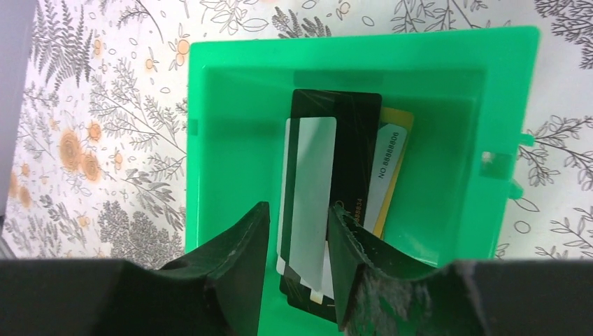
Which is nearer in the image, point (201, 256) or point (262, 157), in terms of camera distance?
point (201, 256)

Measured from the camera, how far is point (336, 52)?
0.099 meters

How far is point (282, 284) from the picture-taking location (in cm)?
19.3

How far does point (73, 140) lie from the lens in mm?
323

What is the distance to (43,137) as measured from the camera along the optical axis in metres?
0.352

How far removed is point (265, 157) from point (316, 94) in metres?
0.044

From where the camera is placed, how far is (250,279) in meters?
0.095

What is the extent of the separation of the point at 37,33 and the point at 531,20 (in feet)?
1.478

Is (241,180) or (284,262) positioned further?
(284,262)

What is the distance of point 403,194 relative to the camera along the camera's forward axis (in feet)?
0.533

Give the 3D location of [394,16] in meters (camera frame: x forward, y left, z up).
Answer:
(0.159, -0.050, 0.082)

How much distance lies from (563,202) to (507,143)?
0.089 metres

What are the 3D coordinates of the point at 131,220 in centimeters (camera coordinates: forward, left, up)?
(28.9, 16.2, -4.7)

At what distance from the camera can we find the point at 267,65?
4.44 inches

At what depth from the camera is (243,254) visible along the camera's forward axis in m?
0.085

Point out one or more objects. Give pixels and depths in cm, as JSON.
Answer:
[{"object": "green tray", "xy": [349, 49], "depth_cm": 9.7}]

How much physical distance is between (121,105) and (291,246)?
0.705 ft

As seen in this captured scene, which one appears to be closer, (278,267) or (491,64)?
(491,64)
